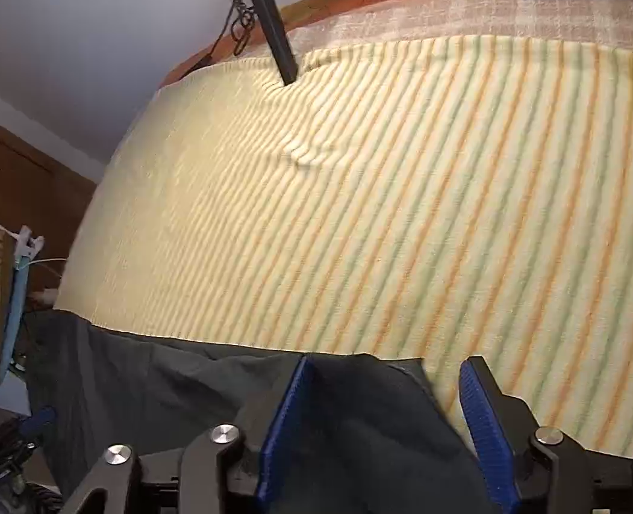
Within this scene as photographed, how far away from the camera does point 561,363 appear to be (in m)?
0.096

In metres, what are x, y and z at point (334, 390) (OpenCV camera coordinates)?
(0.006, 0.053, 0.141)

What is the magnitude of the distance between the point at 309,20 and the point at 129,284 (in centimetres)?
28.6

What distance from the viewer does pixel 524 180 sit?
126mm

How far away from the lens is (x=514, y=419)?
73 mm

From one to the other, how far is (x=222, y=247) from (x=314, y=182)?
0.229ft

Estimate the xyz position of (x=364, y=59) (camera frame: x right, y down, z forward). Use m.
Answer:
(0.027, -0.129, 0.218)

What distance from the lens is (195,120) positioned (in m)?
0.342

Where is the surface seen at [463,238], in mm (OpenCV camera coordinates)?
(55, -7, 134)

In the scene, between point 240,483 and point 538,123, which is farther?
point 538,123

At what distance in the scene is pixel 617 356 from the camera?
85mm

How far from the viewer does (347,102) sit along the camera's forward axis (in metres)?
0.209

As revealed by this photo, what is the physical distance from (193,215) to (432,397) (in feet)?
0.690

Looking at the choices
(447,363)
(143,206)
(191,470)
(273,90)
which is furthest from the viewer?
(143,206)

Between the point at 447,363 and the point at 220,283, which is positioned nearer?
the point at 447,363

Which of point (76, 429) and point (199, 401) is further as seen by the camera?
point (76, 429)

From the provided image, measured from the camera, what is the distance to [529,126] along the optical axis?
135 millimetres

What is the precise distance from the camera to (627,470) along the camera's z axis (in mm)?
51

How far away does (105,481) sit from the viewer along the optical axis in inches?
2.34

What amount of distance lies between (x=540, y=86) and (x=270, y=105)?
0.615 feet

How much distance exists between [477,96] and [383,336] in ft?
0.397

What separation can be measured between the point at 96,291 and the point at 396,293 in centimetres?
33.8

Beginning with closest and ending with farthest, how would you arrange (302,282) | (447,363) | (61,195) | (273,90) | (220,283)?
(447,363)
(302,282)
(220,283)
(273,90)
(61,195)
